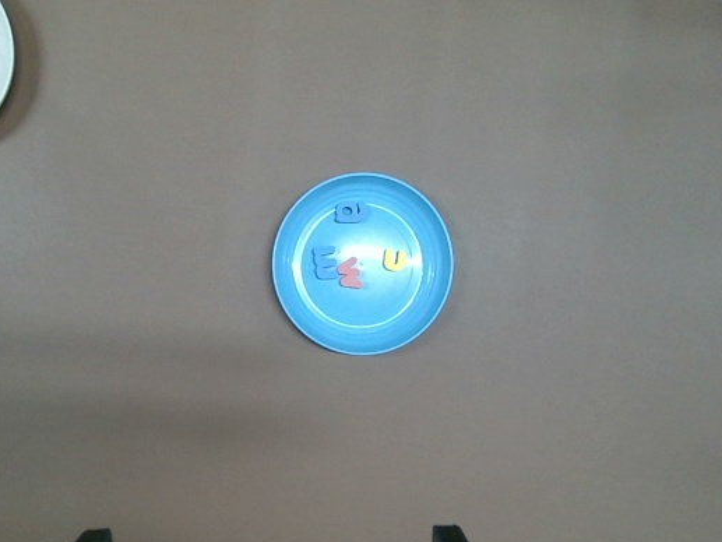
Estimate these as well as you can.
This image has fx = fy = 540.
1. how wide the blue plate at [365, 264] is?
197 mm.
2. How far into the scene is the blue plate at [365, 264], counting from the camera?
605 mm.
